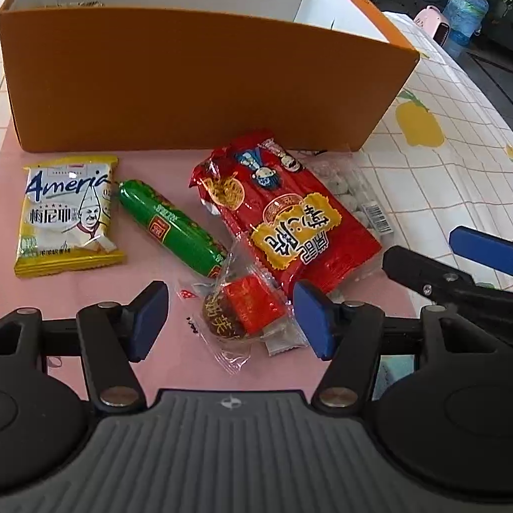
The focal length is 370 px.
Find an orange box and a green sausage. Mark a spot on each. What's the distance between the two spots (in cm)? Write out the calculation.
Orange box: at (277, 43), depth ~ 21.6 cm
Green sausage: at (163, 221), depth ~ 21.4 cm
Offset in the image plane ~ 13.0 cm
Depth offset = 21.6 - 21.4 = 0.2 cm
Straight-line distance = sqrt(offset in the image plane**2 + depth offset**2) = sqrt(13.0**2 + 0.2**2) = 13.0 cm
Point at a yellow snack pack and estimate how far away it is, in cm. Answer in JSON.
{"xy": [67, 196], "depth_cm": 21.5}
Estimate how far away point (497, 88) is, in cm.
176.9
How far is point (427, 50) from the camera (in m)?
0.568
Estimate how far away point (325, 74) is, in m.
0.243
